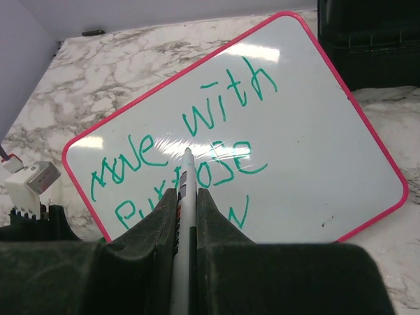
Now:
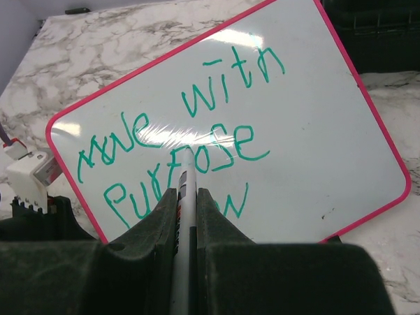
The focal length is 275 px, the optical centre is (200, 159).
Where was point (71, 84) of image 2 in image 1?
[86, 100]
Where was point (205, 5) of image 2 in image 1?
[212, 26]
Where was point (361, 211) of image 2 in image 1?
[360, 219]
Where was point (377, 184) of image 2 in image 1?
[375, 192]
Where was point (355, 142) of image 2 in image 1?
[352, 153]
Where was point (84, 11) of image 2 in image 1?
[99, 33]
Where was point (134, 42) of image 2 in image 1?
[145, 61]
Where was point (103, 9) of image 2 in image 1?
[117, 31]
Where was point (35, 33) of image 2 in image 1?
[53, 54]
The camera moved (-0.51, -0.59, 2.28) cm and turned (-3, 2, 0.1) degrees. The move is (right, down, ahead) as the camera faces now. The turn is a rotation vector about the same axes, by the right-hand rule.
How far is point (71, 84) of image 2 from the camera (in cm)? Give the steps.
Same point in image 1: (86, 100)
Lens distortion: small
Corrected for the turn = (86, 100) rotated by (3, -2, -0.1) degrees = (73, 84)
Shift in x = 73 − 71 = 2 px, too small to triangulate
Depth by eye ≈ 61.2 cm
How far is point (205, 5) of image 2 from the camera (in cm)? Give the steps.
Same point in image 1: (212, 26)
Lens distortion: small
Corrected for the turn = (212, 26) rotated by (3, -2, -0.1) degrees = (202, 8)
Shift in x = 202 − 205 = -3 px, too small to triangulate
Depth by eye ≈ 59.9 cm
